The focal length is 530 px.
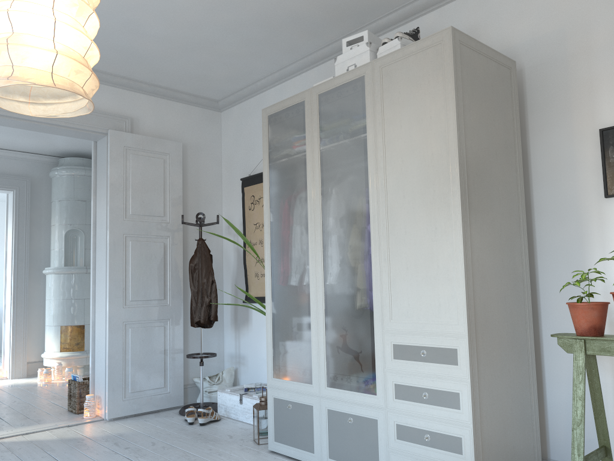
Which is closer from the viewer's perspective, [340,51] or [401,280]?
[401,280]

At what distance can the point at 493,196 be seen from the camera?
2.57m

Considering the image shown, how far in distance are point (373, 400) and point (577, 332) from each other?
1.01 metres

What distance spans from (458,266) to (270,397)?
1.56m

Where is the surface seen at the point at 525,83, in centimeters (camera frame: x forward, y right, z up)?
(293, 121, 87)

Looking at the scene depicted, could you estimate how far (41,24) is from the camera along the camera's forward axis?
5.03 ft

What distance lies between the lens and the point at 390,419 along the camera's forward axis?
2.60 m

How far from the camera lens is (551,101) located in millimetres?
2822

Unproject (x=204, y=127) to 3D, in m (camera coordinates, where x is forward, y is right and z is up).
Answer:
(5.09, -0.98, 1.08)

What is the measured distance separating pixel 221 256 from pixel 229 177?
756 mm

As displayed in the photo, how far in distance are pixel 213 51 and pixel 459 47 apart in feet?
7.22

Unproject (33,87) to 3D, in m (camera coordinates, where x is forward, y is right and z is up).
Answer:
(1.78, -0.91, 0.51)

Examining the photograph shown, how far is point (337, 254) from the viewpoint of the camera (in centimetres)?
524

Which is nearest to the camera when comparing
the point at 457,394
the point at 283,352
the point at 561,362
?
the point at 457,394

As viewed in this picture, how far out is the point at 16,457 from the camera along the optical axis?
10.9ft

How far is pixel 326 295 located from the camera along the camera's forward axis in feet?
18.7

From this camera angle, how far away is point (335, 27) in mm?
3734

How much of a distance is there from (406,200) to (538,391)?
1257mm

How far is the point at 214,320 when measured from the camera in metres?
4.40

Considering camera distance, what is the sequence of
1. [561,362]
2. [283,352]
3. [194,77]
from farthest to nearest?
1. [283,352]
2. [194,77]
3. [561,362]

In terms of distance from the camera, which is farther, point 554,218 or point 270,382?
point 270,382

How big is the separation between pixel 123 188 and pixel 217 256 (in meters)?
1.11

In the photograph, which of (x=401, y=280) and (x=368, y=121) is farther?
(x=368, y=121)
